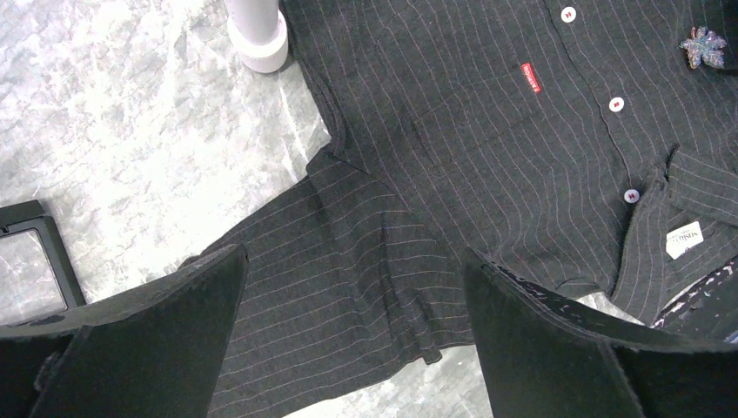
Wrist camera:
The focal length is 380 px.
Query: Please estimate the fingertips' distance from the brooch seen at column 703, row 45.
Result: Approx. 37.5 centimeters.
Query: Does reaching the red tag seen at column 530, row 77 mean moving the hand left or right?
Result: Right.
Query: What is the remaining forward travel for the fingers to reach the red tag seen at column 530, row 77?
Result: Approx. 18.9 centimeters.
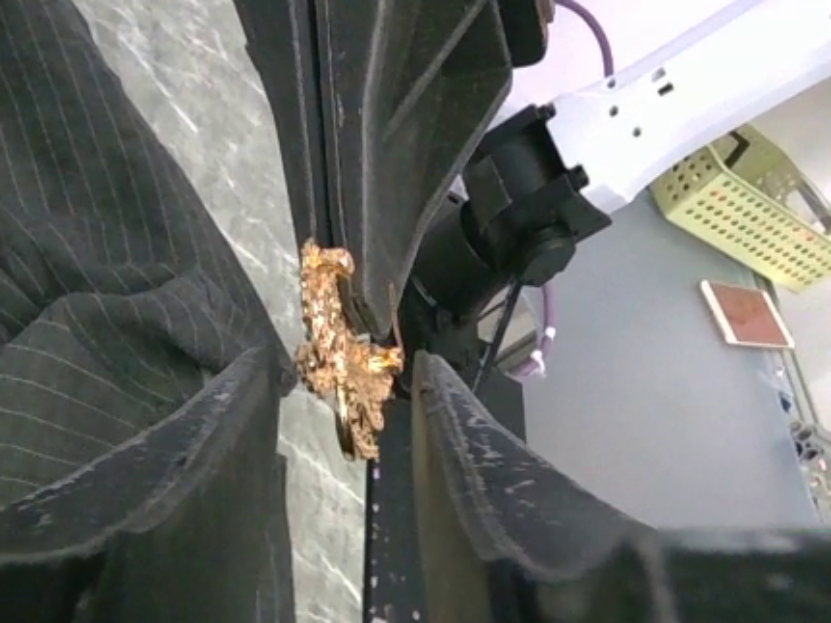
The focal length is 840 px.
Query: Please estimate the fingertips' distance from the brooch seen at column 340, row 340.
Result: Approx. 1.3 centimeters.
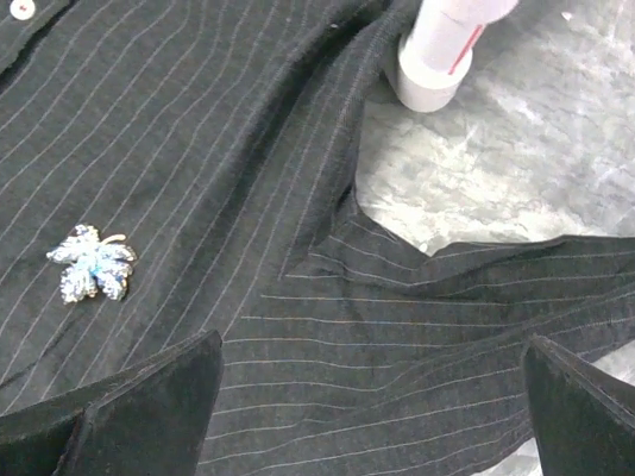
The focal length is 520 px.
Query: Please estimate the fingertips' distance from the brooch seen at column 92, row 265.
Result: Approx. 18.5 centimeters.
